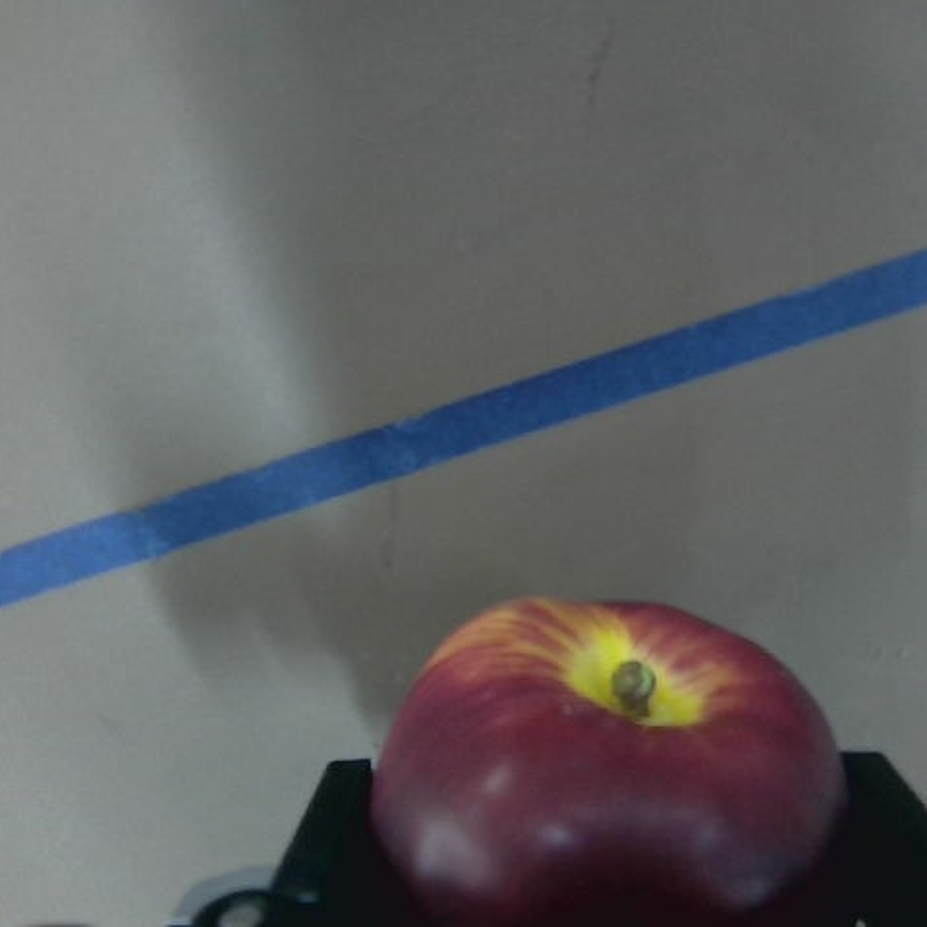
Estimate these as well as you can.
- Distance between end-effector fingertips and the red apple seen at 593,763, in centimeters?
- 4.8cm
